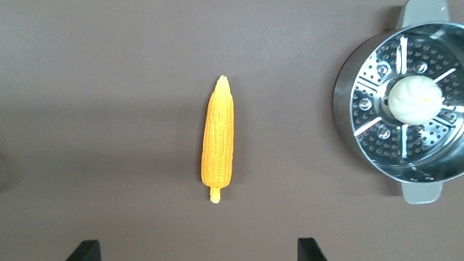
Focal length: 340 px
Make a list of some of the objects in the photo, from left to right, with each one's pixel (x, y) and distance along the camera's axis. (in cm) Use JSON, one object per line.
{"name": "yellow corn cob", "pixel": [219, 133], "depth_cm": 52.4}
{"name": "white egg", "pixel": [414, 100], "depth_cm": 51.4}

